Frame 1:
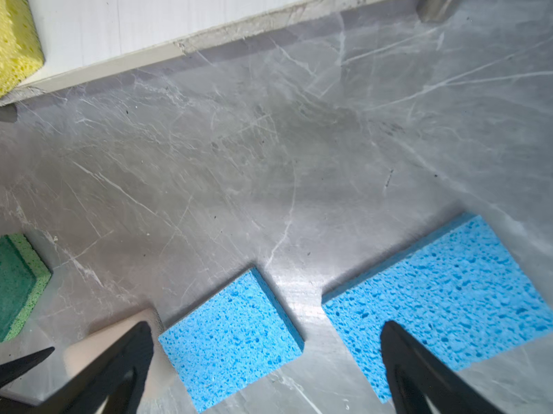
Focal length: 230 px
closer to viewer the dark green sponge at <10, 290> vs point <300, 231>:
Point <300, 231>.
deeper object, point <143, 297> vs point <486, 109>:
Point <143, 297>.
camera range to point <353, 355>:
18.2 cm.
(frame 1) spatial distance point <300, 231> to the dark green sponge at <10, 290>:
35.3 cm.
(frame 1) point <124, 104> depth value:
23.6 cm.
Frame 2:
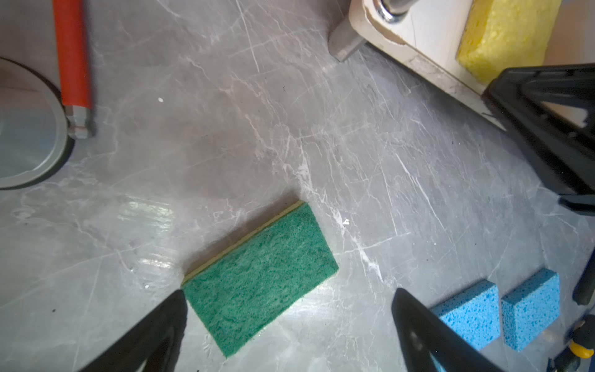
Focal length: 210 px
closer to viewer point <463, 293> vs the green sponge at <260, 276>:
The green sponge at <260, 276>.
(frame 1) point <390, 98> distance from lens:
17.8 cm.
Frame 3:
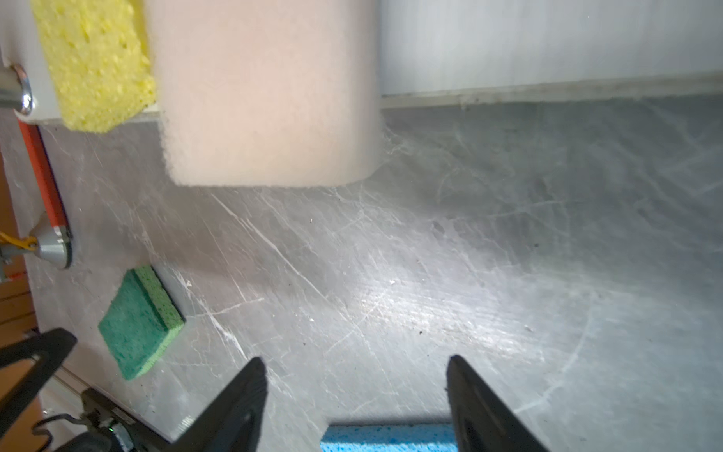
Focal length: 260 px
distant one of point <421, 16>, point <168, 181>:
Point <168, 181>.
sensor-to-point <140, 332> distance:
26.3 cm.
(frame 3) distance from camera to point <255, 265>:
21.1 cm.
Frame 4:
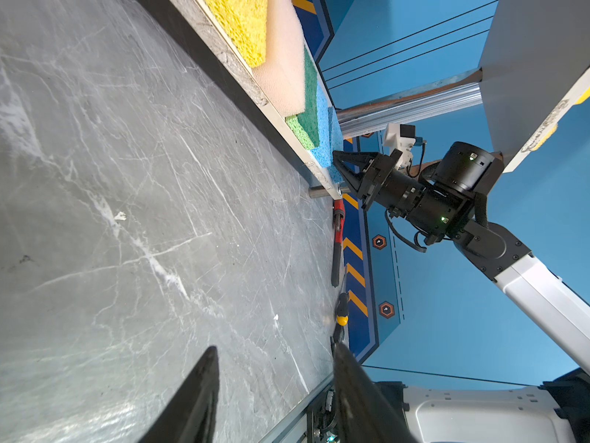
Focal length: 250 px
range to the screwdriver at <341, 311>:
61.7 cm.
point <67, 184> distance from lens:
13.2 cm.
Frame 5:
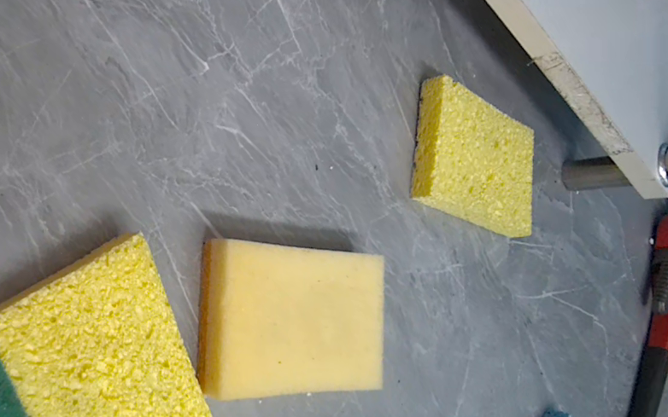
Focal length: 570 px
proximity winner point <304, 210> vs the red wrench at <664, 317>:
Point <304, 210>.
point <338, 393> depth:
34.1 cm.
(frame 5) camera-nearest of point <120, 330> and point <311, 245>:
Point <120, 330>.
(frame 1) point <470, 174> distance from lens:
17.0 cm.
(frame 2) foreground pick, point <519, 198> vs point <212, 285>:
Point <212, 285>.
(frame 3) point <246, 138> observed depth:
8.7 cm.
